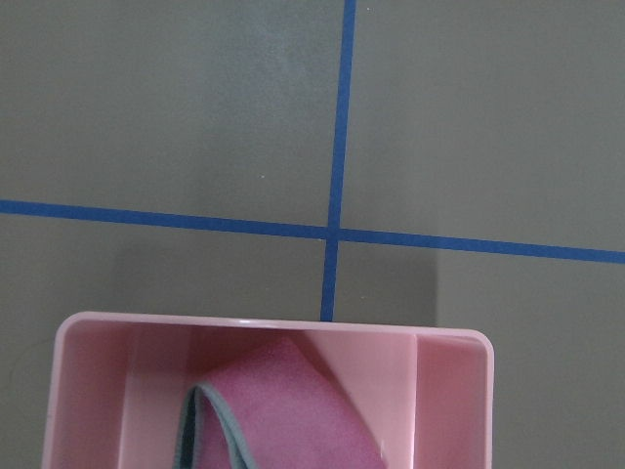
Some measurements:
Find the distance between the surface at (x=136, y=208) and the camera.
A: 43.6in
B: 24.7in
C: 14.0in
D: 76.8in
C

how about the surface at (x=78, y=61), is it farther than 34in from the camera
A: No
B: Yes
A

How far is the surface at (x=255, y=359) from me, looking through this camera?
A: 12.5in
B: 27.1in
A

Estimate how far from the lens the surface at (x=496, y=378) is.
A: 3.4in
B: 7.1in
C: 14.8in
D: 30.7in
C

